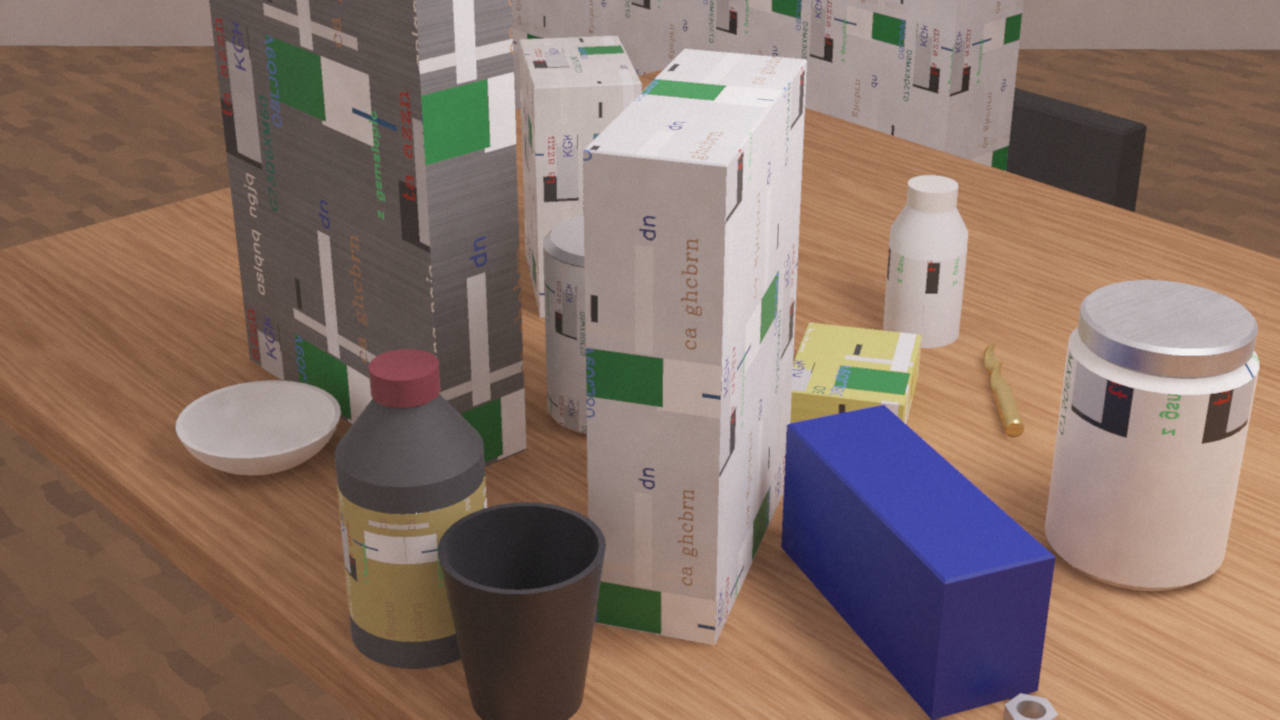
Input: checking depth order, the bowl at 258,426 or pixel 942,511 nearer the camera?
Output: Pixel 942,511.
Input: checking depth order, pixel 216,681 or the box at 691,333 nearer the camera?
Output: The box at 691,333.
Input: checking depth order, the block at 916,560 or pixel 1267,176 nearer the camera?
Output: The block at 916,560.
Input: Report the depth value at pixel 1174,424.
Output: 77.4 cm.
Input: Estimate the camera's range to pixel 330,634.
Output: 79.0 cm.
